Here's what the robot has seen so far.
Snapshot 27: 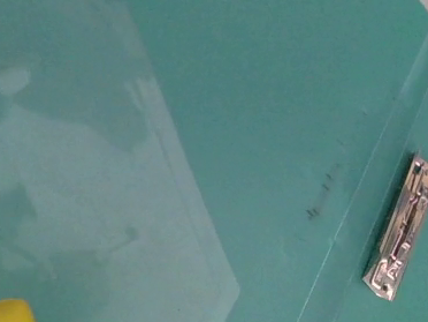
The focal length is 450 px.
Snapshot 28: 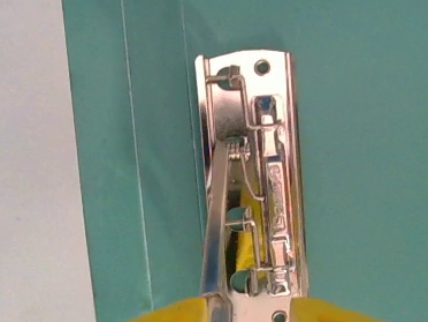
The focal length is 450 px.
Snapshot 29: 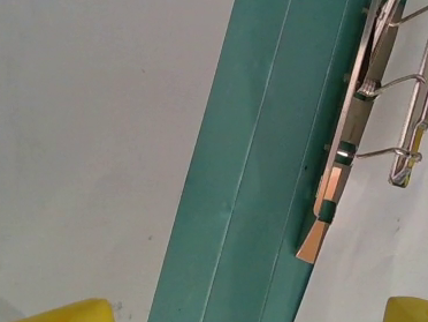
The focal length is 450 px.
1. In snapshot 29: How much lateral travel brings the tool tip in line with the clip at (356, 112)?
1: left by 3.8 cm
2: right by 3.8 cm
2
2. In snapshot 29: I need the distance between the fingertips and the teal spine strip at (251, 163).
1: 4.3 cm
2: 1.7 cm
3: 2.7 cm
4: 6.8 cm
4
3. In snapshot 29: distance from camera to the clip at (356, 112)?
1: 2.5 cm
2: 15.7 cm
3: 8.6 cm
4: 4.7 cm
2
